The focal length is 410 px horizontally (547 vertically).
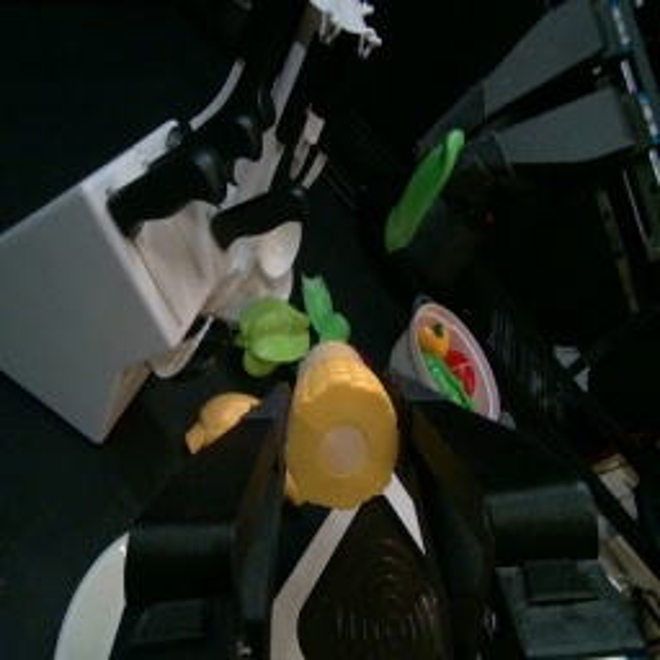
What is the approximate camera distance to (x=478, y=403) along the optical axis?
0.441m

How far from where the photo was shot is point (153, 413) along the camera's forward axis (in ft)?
0.898

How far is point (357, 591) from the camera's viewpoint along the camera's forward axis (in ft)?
0.877

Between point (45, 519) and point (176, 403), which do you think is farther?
point (176, 403)

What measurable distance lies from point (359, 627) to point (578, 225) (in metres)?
0.555

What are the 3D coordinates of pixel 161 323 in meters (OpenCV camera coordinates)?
(-0.078, -0.003, 0.185)

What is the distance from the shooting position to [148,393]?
277 mm

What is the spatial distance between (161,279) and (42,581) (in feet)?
0.443

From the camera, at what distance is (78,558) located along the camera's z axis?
0.217 m

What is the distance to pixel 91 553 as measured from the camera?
22.1 centimetres

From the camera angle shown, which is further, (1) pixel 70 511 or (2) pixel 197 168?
(1) pixel 70 511

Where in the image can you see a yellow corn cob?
[336,424]

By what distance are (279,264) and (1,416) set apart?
0.695 feet

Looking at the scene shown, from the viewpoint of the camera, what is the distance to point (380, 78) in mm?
616

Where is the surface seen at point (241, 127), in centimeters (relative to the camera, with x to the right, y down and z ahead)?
(-3.7, -6.4, 16.7)

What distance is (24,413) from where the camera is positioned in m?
0.232

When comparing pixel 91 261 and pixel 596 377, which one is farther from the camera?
pixel 596 377

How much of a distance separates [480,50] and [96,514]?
1.956ft
